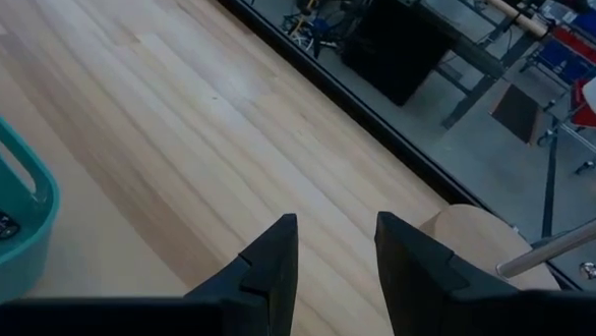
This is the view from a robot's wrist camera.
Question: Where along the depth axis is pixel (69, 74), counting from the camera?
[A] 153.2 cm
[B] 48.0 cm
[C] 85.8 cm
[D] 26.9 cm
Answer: [D]

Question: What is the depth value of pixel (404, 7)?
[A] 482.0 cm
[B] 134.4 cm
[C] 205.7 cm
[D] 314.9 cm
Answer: [C]

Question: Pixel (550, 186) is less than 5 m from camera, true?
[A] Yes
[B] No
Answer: [A]

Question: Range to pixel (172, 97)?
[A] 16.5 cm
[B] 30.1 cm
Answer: [B]

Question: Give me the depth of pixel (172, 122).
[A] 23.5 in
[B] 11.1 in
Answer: [B]

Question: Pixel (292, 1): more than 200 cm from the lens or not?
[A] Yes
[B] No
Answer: [A]

